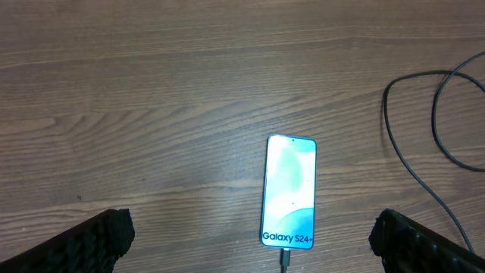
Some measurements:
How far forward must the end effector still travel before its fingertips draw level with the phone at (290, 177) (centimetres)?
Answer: 22.5 centimetres
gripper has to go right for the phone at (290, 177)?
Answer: yep
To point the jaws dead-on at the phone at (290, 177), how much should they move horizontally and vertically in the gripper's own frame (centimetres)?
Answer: right by 6.9 centimetres / down by 13.7 centimetres
